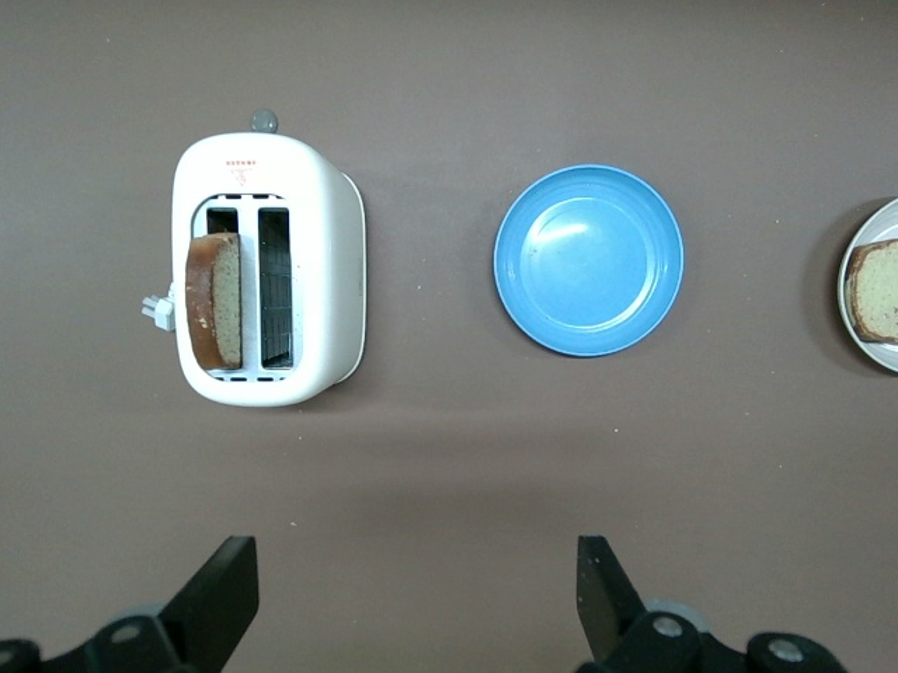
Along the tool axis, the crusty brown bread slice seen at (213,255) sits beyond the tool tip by 9.3 inches.
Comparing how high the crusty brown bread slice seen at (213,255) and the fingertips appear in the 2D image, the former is higher.
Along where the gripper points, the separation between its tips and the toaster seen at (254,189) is 10.9 inches.
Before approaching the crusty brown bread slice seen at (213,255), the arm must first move 6.4 inches to the left and 4.1 inches up.
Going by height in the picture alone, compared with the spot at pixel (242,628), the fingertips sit higher.
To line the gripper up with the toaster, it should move 5.8 inches to the left and 6.3 inches up.
